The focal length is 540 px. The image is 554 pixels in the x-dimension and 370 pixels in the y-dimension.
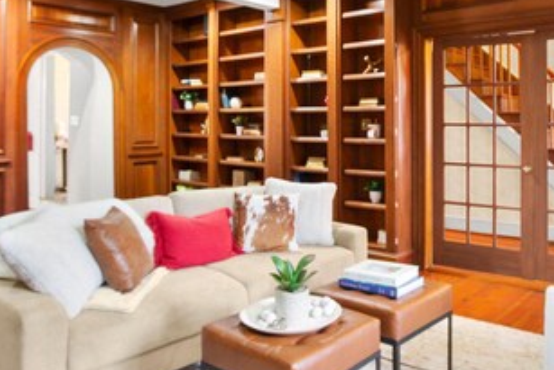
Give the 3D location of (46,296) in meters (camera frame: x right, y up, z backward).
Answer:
(-0.93, -0.45, -2.45)

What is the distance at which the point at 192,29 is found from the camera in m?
6.80

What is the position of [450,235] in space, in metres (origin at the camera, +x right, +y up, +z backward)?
(1.60, -0.46, -4.78)

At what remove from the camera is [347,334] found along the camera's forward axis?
2177 millimetres

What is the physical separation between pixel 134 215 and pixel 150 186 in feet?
12.3

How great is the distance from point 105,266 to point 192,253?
579 mm

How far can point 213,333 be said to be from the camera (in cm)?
229

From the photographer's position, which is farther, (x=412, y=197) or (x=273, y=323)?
(x=412, y=197)

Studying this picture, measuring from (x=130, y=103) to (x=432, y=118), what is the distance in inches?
144

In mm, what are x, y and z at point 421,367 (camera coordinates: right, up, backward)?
(791, -978, -2896)

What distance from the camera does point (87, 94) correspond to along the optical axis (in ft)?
22.7

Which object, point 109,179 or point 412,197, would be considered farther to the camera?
point 109,179

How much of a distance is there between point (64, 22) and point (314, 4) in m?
2.70

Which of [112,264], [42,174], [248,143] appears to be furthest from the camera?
[42,174]

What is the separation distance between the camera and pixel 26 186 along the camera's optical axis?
5.92 meters

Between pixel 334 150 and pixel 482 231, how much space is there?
59.9 inches

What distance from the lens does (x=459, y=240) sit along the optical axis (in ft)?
15.5

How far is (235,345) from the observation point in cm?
218

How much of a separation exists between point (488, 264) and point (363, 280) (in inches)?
89.0

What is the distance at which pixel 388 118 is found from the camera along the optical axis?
4.56 m

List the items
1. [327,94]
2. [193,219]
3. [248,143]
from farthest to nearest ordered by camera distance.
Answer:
[248,143], [327,94], [193,219]

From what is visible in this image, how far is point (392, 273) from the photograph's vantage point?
2.71 metres

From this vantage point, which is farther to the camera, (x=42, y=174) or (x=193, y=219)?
(x=42, y=174)
